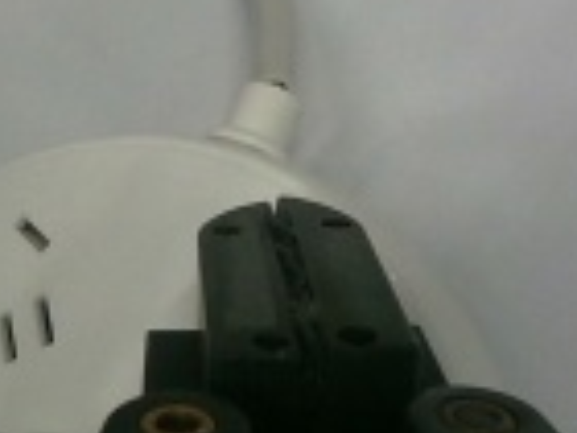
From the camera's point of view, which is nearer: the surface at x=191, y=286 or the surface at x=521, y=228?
surface at x=191, y=286
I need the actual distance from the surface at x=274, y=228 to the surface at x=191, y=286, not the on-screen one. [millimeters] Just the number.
12
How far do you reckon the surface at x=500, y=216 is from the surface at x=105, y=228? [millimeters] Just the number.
60
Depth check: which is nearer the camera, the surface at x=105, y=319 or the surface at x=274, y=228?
surface at x=274, y=228
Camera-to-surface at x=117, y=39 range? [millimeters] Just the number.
182
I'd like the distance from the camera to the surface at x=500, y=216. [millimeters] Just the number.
140
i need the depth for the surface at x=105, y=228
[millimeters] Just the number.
126
